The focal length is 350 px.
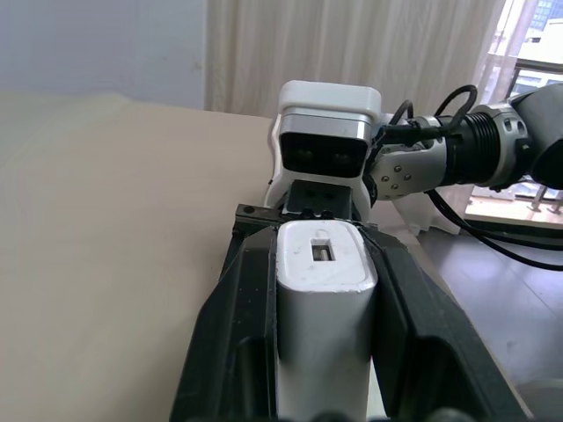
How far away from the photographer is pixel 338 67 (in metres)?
1.435

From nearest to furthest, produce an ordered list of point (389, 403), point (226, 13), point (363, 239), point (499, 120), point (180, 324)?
point (389, 403)
point (363, 239)
point (180, 324)
point (499, 120)
point (226, 13)

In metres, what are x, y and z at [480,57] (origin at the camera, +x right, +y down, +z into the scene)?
(0.806, -0.631, 1.384)

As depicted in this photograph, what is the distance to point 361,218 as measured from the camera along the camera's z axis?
0.694 ft

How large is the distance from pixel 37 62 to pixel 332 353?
1.176 metres

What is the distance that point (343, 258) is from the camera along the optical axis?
80mm

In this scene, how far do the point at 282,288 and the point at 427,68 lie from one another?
161.0 centimetres

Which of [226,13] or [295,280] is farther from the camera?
[226,13]

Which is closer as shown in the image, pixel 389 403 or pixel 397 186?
pixel 389 403

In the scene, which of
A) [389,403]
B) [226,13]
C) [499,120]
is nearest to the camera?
[389,403]

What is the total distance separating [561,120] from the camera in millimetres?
245

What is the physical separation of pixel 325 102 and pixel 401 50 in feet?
4.783

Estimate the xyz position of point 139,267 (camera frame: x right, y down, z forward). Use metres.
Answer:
(-0.098, 0.038, 0.238)

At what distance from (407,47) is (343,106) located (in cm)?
146.3

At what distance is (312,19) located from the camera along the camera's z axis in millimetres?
1355

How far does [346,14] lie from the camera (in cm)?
134.2

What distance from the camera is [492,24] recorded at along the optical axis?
1.326 m

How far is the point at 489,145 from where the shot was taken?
0.837 feet

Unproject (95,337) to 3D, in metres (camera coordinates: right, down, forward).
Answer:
(-0.099, 0.067, 0.183)

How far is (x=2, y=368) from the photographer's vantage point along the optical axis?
16.1cm

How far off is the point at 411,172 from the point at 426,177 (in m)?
0.015

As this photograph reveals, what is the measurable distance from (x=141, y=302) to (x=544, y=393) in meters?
0.349

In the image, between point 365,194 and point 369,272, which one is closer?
point 369,272
